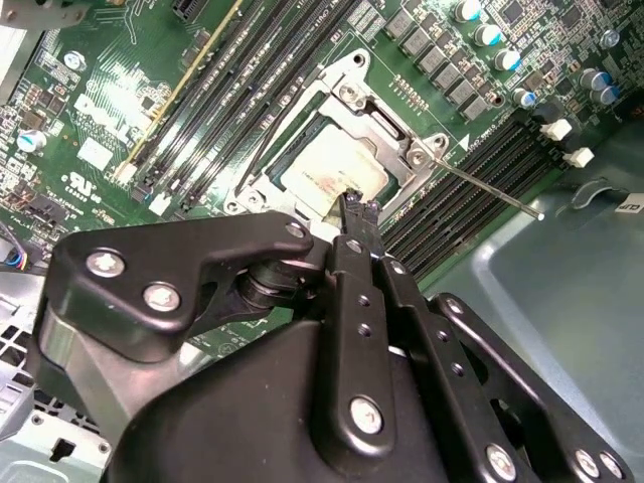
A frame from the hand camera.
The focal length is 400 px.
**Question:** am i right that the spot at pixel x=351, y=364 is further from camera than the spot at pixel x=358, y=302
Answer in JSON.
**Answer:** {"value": false}

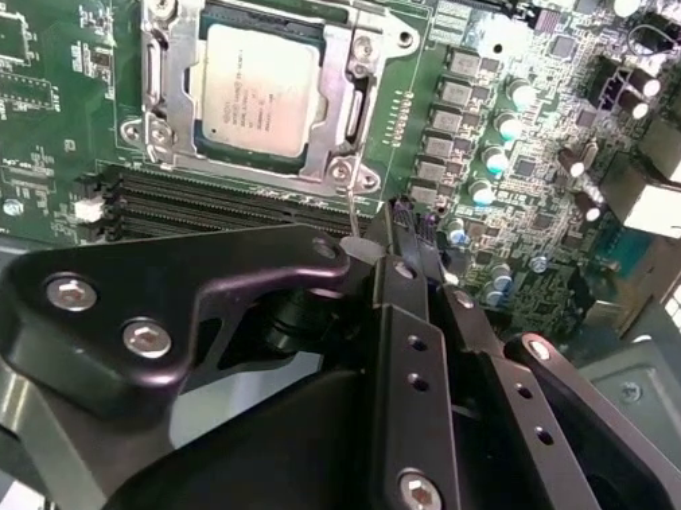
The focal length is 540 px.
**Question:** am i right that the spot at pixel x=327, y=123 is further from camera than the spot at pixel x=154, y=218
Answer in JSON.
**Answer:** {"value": false}

